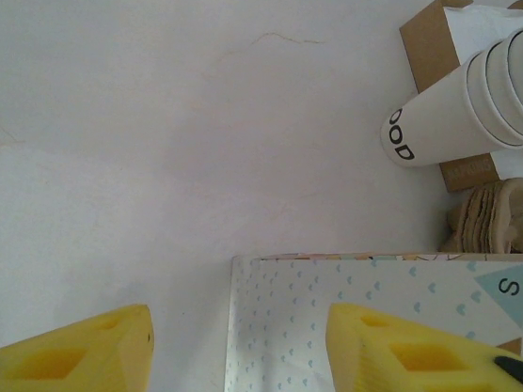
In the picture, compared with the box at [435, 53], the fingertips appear lower.
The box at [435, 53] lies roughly 16 inches from the fingertips.
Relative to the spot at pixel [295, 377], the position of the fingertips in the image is higher.
